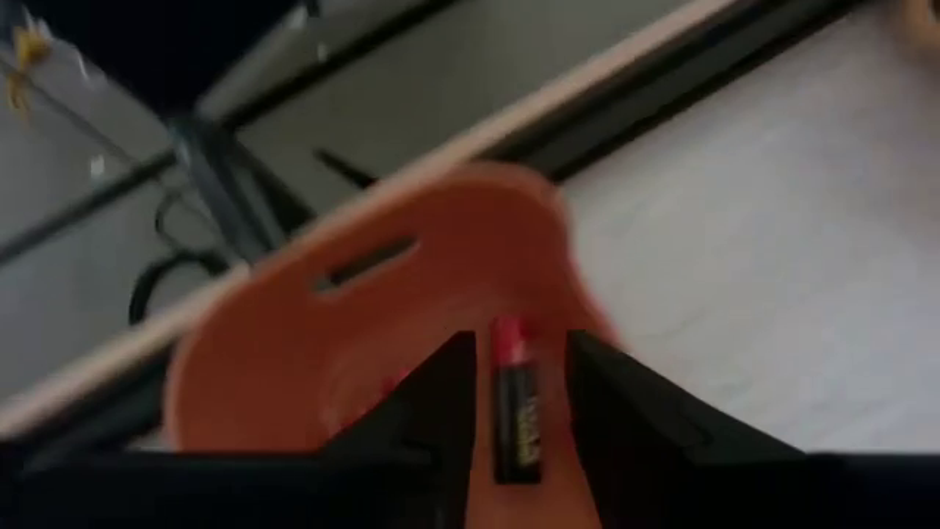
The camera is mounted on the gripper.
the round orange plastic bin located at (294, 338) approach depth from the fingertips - 2.4 centimeters
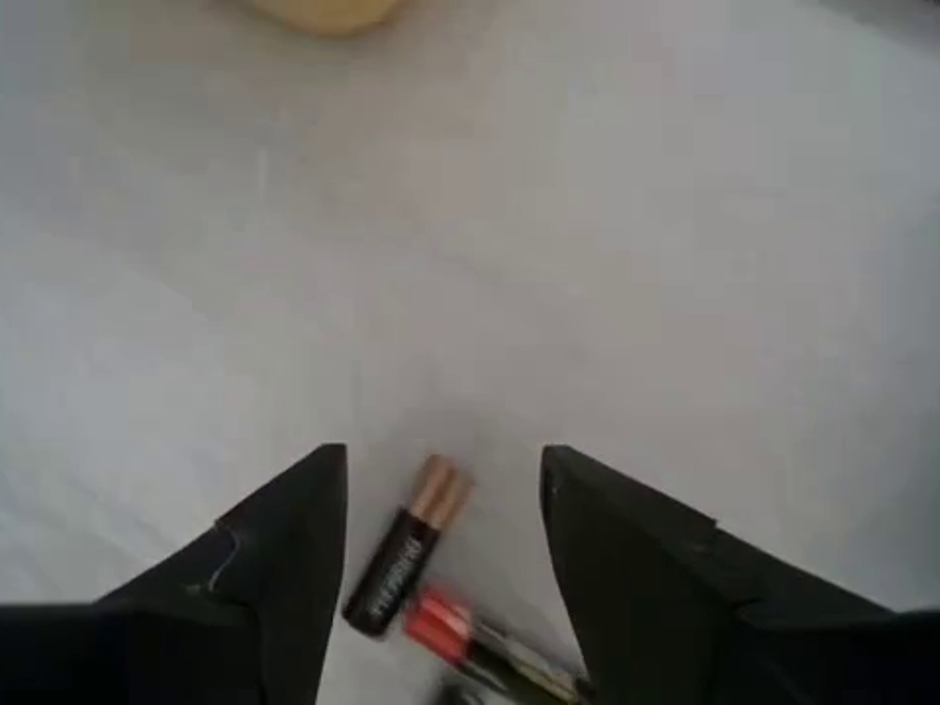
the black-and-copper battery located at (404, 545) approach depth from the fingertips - 4.1 centimeters
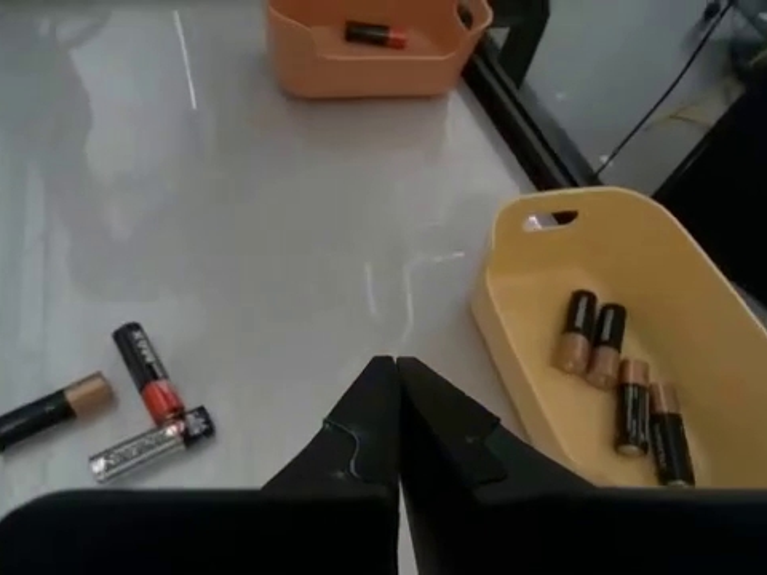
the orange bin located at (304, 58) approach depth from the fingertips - 27.2 centimeters
